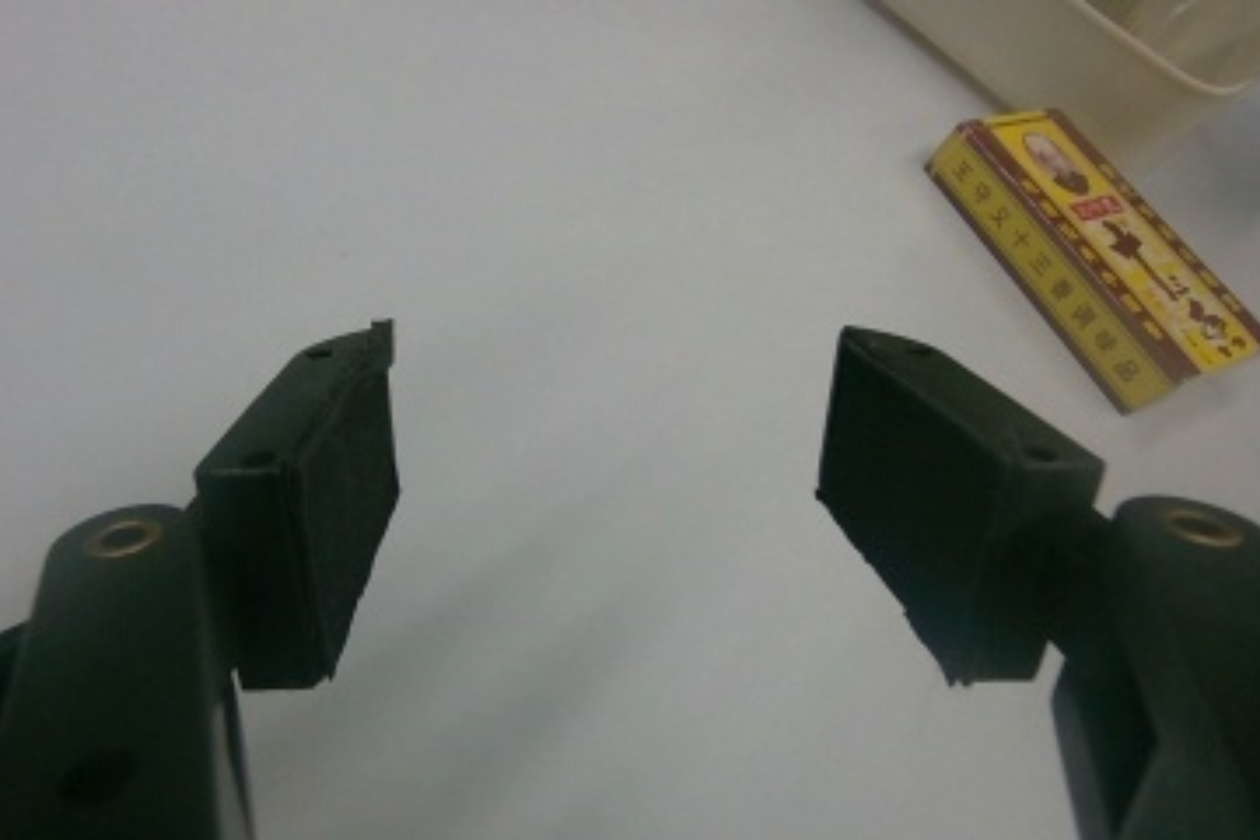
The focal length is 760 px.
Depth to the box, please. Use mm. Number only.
263
